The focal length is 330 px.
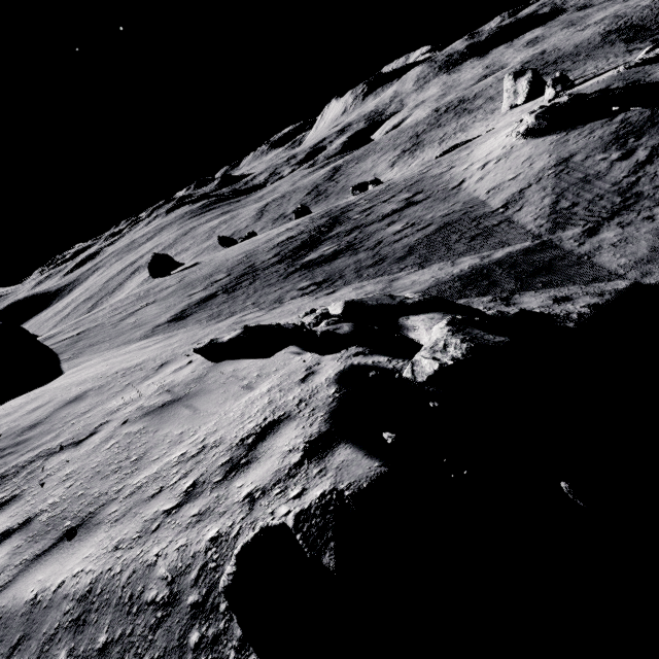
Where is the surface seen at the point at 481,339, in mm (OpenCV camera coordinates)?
(1380, 89, 2994)

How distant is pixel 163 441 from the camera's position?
482 centimetres

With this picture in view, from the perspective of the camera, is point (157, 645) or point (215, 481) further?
point (215, 481)

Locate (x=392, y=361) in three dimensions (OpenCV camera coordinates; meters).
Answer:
(0.86, 0.44, 4.48)

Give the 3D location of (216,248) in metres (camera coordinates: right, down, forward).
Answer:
(-21.58, -15.47, 63.06)

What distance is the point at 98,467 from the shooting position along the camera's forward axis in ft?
15.0

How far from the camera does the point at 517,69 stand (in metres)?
76.4

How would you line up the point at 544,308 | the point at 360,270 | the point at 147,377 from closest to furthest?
the point at 544,308 < the point at 147,377 < the point at 360,270

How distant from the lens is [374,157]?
70.7 m

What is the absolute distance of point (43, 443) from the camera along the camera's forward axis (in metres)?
6.32

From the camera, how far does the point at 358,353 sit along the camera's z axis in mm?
3912

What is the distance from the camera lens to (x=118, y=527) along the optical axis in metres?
3.08

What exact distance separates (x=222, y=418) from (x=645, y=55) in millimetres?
45190

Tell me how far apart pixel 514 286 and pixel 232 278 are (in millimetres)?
14028

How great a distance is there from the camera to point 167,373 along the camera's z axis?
7.70 meters

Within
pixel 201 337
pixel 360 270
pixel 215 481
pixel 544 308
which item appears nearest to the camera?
pixel 215 481

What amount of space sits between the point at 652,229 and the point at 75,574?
14.1 metres

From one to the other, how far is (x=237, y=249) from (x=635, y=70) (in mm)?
28265

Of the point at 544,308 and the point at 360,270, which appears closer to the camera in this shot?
the point at 544,308

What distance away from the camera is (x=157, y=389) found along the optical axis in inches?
269

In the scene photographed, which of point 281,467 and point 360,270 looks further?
point 360,270

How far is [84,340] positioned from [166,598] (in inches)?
710

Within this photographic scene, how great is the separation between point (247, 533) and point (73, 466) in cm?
421
